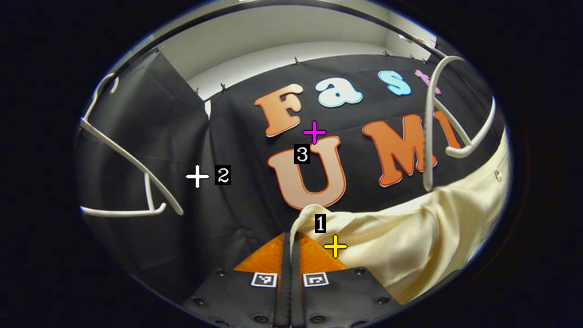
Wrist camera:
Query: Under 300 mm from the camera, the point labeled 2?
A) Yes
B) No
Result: B
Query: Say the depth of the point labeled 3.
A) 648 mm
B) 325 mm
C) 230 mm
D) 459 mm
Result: A
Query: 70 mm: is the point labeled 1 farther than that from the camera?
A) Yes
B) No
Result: A
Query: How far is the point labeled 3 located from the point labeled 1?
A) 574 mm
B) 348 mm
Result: A
